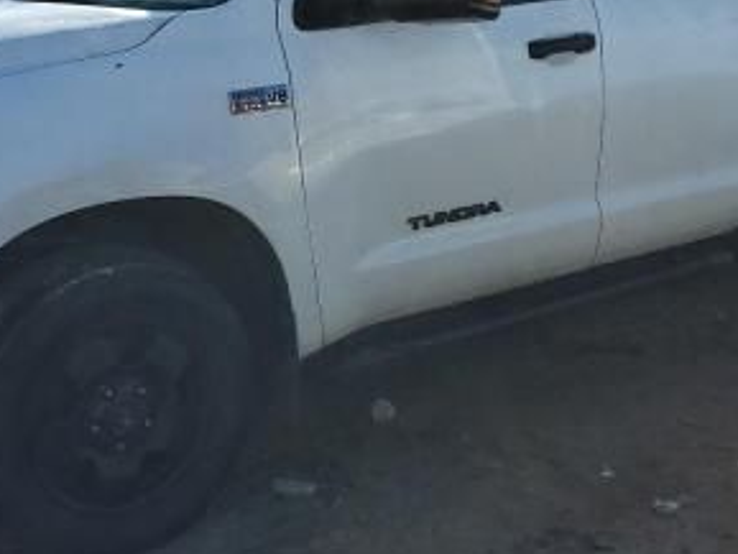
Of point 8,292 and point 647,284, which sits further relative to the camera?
point 647,284

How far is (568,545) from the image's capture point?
3587mm

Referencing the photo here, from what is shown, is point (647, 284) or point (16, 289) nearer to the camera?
point (16, 289)

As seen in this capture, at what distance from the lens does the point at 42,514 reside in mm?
3266

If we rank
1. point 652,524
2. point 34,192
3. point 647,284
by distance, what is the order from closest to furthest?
point 34,192
point 652,524
point 647,284

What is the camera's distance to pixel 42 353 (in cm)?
315

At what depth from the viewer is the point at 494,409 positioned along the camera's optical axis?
4.56m

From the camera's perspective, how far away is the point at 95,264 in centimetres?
322

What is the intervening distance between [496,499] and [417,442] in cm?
48

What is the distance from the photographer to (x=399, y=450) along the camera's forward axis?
13.9 ft

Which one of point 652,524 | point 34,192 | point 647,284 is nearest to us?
point 34,192

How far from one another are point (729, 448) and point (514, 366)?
3.29ft

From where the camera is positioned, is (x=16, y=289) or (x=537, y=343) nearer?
(x=16, y=289)

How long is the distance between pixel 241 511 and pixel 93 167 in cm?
123

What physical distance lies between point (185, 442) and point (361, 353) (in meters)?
0.66

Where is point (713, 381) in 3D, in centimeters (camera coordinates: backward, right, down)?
(-482, 129, 39)

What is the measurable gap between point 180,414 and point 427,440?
1098mm

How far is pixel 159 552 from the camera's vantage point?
11.6 feet

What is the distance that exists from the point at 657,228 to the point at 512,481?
1112 mm

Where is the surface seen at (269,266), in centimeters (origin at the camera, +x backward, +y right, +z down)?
(-357, -28, -3)

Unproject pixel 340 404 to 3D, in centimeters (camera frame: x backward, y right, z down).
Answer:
(-464, -10, 46)

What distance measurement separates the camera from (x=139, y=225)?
135 inches

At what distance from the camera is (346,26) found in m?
3.59
